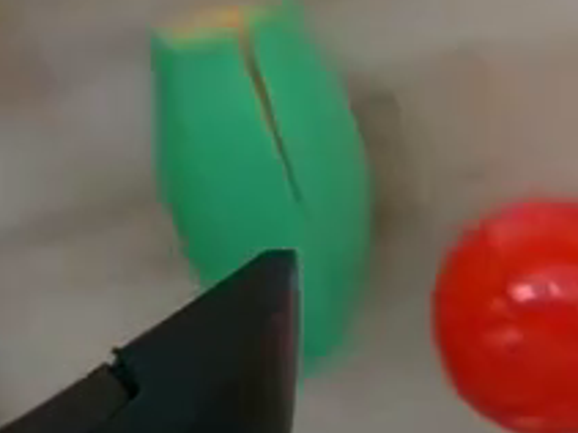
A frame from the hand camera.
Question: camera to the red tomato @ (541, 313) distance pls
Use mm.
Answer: 194 millimetres

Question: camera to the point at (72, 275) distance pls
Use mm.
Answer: 278 millimetres

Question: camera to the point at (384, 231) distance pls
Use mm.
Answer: 251 millimetres

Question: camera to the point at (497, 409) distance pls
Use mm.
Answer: 202 millimetres

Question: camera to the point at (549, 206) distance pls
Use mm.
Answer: 211 millimetres

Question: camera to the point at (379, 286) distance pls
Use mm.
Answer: 258 millimetres

